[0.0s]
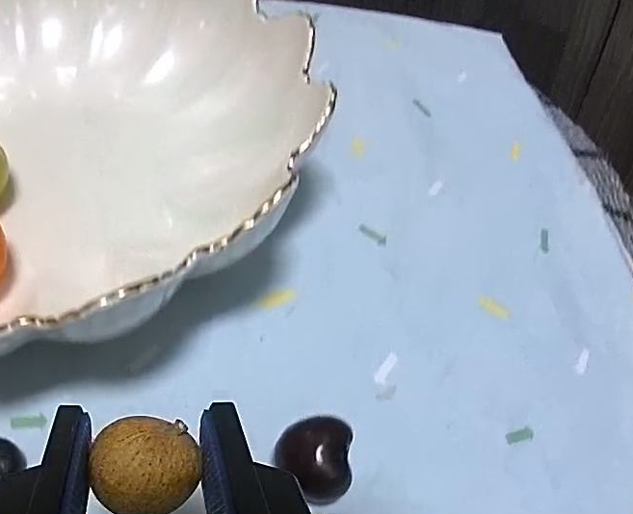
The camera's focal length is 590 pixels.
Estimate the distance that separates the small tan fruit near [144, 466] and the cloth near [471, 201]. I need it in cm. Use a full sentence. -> distance from the small tan fruit near [144, 466] to the cloth near [471, 201] is roughly 24.3cm
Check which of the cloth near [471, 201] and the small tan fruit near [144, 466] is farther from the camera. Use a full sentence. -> Of the cloth near [471, 201] and the small tan fruit near [144, 466], the camera is farther from the cloth.
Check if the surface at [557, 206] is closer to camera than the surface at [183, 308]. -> no
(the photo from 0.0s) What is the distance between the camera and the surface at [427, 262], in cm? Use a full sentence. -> The depth of the surface at [427, 262] is 27.6cm.
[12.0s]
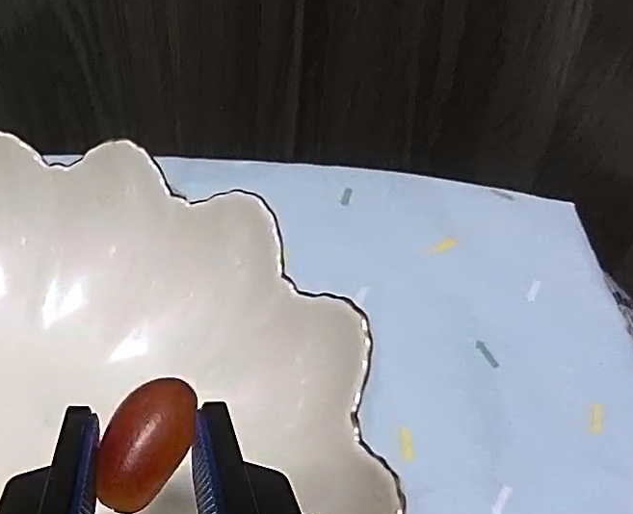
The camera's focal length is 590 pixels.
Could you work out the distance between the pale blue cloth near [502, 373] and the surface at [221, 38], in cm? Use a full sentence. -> The straight-line distance between the pale blue cloth near [502, 373] and the surface at [221, 38] is 37.1cm.
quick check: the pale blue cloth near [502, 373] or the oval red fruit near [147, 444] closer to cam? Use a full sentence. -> When the pale blue cloth near [502, 373] and the oval red fruit near [147, 444] are compared by distance to the camera, the closer is the oval red fruit.
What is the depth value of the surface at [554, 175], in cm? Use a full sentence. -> The camera's distance to the surface at [554, 175] comes out to 38.5cm.
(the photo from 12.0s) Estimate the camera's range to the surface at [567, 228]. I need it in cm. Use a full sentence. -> The picture puts the surface at [567, 228] at a depth of 32.7cm.
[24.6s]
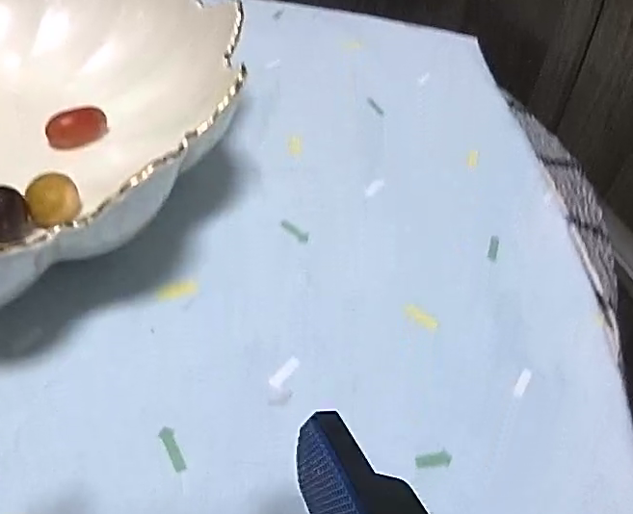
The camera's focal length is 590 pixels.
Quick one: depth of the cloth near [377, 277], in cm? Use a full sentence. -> The estimated depth of the cloth near [377, 277] from the camera is 24.9cm.
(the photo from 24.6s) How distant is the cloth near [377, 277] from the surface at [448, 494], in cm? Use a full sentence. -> The surface at [448, 494] and the cloth near [377, 277] are 9.5cm apart.
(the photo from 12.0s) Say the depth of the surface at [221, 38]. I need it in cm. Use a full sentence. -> The camera sees the surface at [221, 38] at a depth of 49.2cm.
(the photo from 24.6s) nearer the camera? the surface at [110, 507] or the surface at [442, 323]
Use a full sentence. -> Of the surface at [442, 323] and the surface at [110, 507], the one nearer the lens is the surface at [110, 507].
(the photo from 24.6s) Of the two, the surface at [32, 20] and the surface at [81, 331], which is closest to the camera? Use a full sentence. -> From the camera's viewpoint, the closer of the surface at [32, 20] and the surface at [81, 331] is the surface at [81, 331].
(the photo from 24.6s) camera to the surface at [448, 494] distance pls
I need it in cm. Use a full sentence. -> The z-distance from the camera to the surface at [448, 494] is 19.0cm.
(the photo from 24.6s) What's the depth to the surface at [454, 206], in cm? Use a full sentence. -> The range from the camera to the surface at [454, 206] is 28.5cm.
